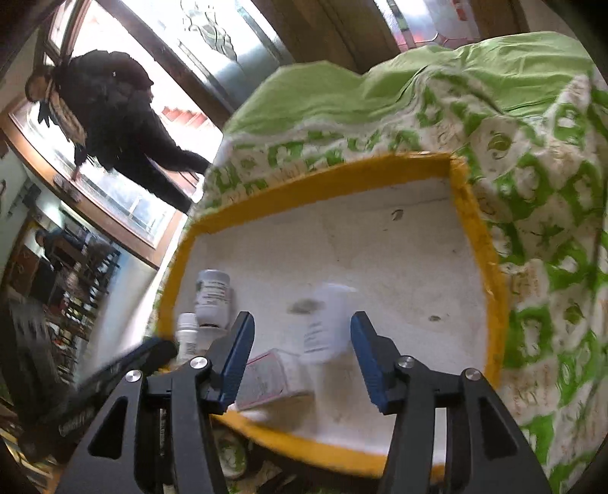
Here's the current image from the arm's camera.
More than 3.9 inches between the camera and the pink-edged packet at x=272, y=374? Yep.
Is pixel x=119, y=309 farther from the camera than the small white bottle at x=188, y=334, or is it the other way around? Pixel x=119, y=309 is more distant.
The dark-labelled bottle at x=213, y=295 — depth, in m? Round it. Maybe 0.21 meters.
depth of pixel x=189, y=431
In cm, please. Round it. Depth: 4 centimeters.
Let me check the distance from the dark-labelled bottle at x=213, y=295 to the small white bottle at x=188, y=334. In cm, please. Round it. I get 5 centimeters.
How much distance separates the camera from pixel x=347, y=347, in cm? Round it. 15 centimeters.
